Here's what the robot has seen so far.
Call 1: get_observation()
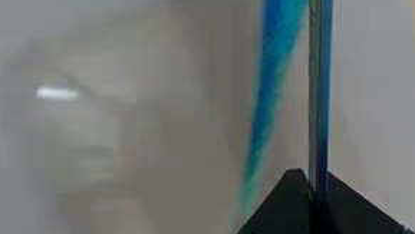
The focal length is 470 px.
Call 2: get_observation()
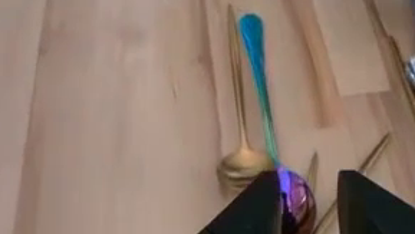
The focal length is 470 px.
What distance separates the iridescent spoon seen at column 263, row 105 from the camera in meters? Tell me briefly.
0.345m, roughly.
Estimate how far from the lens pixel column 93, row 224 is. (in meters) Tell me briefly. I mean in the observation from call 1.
Close to 0.177m.
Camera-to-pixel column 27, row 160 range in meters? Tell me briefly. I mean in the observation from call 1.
0.175m from the camera.
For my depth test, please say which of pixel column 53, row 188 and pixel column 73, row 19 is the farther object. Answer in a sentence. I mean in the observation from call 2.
I'd go with pixel column 73, row 19.
